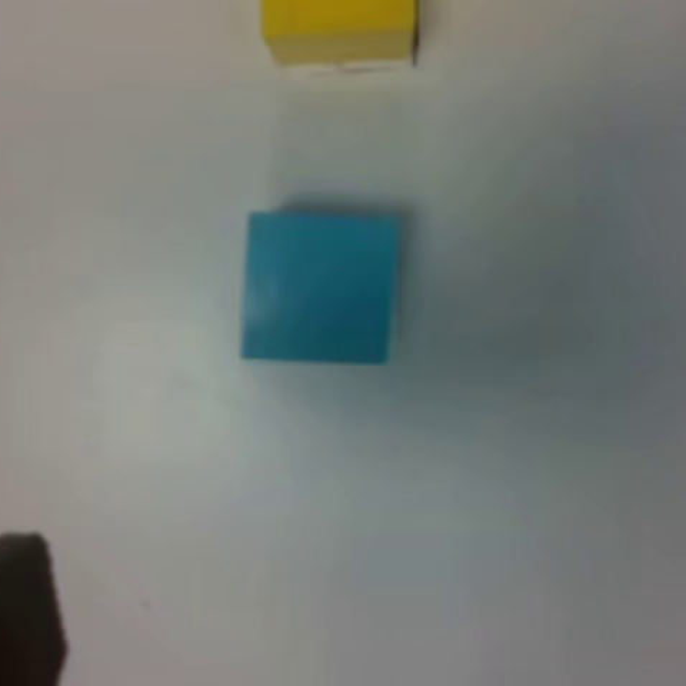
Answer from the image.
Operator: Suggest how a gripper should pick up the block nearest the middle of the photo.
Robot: Grip it gently by two opposite sides.
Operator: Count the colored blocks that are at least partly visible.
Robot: There are two colored blocks.
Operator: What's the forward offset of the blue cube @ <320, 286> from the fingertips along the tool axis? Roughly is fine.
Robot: Approx. 12 cm
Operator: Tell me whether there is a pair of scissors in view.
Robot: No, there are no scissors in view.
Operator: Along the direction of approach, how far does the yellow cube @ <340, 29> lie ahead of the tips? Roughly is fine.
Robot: Approx. 15 cm
